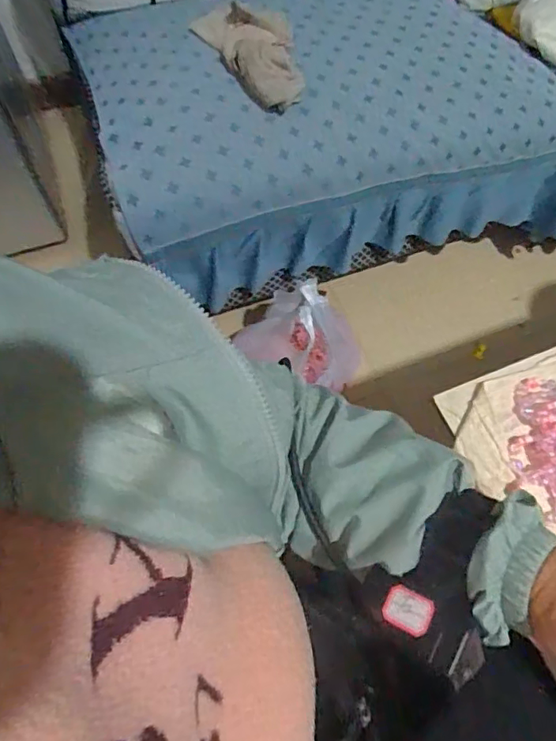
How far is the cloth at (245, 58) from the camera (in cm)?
90.9
